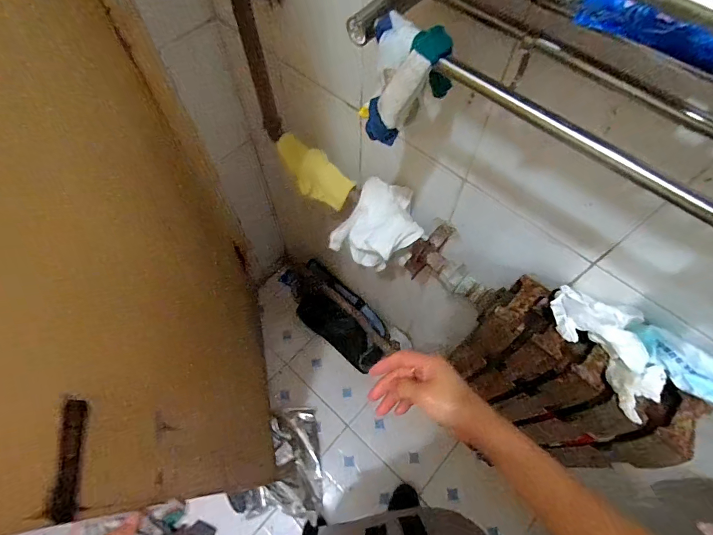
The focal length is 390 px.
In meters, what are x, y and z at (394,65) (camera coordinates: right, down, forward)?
(0.033, -0.175, 0.339)

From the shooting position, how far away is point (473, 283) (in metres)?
0.584

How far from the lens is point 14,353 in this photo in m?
0.544

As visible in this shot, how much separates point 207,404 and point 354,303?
54.5 cm

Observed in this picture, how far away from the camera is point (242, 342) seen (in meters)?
1.339

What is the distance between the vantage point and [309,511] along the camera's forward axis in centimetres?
118.1

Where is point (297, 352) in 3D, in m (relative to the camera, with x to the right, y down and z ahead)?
(-0.216, 0.311, 1.425)

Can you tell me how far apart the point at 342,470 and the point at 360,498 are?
0.324ft

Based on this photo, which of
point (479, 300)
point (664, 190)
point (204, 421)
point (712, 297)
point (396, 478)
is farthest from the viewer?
point (396, 478)

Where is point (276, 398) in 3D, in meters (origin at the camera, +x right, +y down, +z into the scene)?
(-0.277, 0.458, 1.365)

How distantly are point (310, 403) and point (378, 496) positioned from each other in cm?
36.5

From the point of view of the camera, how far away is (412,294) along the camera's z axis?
3.864 ft

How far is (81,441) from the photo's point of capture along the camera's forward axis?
1.150 feet

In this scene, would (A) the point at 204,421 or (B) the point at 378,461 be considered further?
(B) the point at 378,461

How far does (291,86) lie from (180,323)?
0.774 metres

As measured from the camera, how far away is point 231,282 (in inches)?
50.59

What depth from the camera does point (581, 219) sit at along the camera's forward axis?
47.3 centimetres

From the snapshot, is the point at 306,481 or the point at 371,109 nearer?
the point at 371,109

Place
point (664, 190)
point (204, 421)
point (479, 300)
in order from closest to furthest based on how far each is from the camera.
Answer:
point (664, 190)
point (479, 300)
point (204, 421)

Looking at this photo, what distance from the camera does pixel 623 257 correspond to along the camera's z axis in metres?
0.465

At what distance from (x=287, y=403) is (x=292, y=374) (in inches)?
3.87

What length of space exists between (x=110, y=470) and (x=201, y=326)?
1.573 ft

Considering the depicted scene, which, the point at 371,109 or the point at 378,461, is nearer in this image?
the point at 371,109
